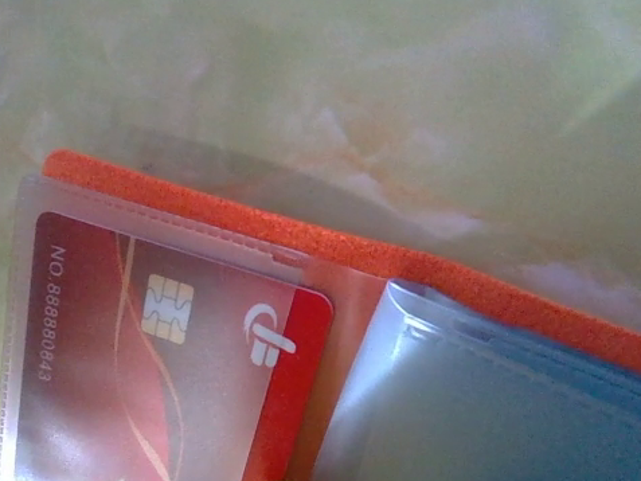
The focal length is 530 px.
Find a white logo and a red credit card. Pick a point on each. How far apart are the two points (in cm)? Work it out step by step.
White logo: pixel (266, 341), depth ≈ 8.5 cm
Red credit card: pixel (171, 362), depth ≈ 8.9 cm
Difference in the image plane ≈ 1.7 cm
Depth difference = 8.9 − 8.5 = 0.4 cm
Straight-line distance = √(difference in the image plane² + depth difference²) = √(1.7² + 0.4²) = 1.7 cm
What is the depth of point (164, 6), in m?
0.094
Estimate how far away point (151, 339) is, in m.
0.089
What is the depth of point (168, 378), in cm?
9.0
